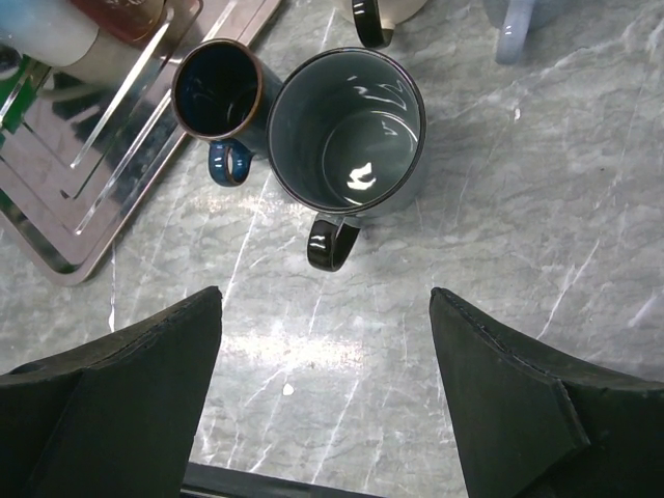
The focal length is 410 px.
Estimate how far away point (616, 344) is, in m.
0.261
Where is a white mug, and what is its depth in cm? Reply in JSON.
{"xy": [375, 18], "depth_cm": 23.1}
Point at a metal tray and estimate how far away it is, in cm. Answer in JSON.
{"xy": [88, 147], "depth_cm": 37.5}
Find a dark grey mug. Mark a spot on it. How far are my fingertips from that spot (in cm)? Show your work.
Where the fingertips would meet: at (325, 297), depth ≈ 14.9 cm
Dark grey mug: at (347, 121), depth ≈ 30.1 cm
Forward = object depth − fingertip depth = 30.1 − 14.9 = 15.2 cm
Right of the fingertips ≈ 1.1 cm
Down from the fingertips ≈ -11.1 cm
Distance = √(forward² + right² + down²) = √(15.2² + 1.1² + (-11.1)²) = 18.9 cm
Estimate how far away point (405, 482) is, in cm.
29.8
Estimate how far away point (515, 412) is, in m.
0.076
